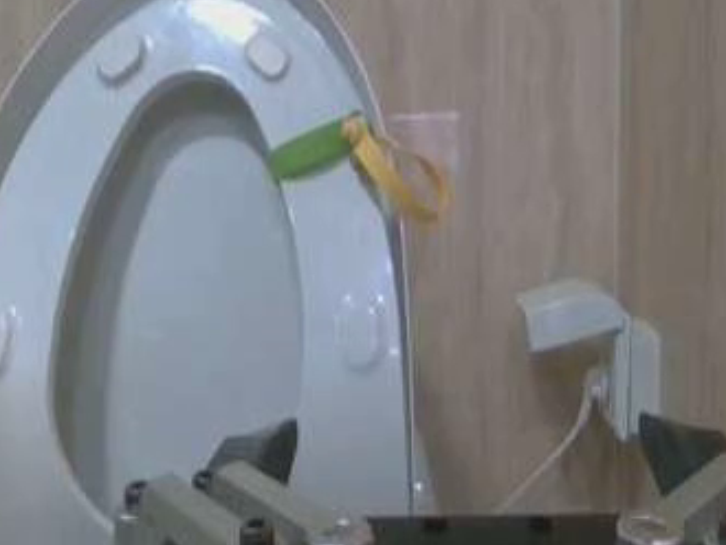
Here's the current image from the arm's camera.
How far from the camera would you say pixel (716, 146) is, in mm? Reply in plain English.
Seen from the camera, pixel (716, 146) lies at a depth of 649 millimetres.

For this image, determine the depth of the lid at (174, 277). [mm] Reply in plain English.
The estimated depth of the lid at (174, 277) from the camera is 661 millimetres.

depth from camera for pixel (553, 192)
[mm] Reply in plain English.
The range from the camera to pixel (553, 192) is 934 millimetres.

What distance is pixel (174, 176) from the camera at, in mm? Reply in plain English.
Pixel (174, 176) lies at roughly 664 millimetres from the camera.

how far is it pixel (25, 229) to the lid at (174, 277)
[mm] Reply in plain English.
The estimated distance from the lid at (174, 277) to pixel (25, 229) is 121 millimetres.

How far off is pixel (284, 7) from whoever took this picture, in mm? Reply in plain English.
In this image, the depth of pixel (284, 7) is roughly 653 millimetres.

